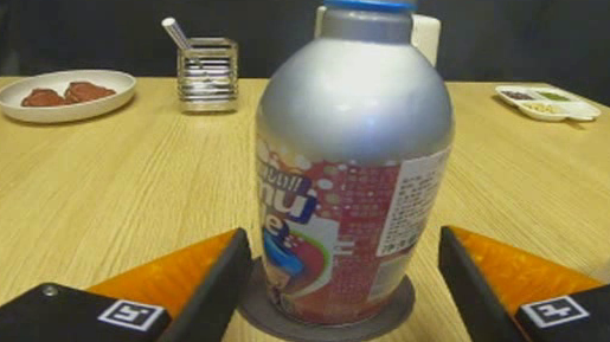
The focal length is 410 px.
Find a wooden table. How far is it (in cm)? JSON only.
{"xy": [39, 192], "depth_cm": 21.2}
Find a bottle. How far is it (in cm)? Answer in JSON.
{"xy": [352, 156], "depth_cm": 9.8}
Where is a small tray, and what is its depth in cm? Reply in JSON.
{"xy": [545, 102], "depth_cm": 56.7}
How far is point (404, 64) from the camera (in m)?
0.104
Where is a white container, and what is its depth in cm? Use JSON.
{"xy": [425, 38], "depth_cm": 39.3}
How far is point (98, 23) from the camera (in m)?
0.619
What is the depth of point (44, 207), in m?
0.194
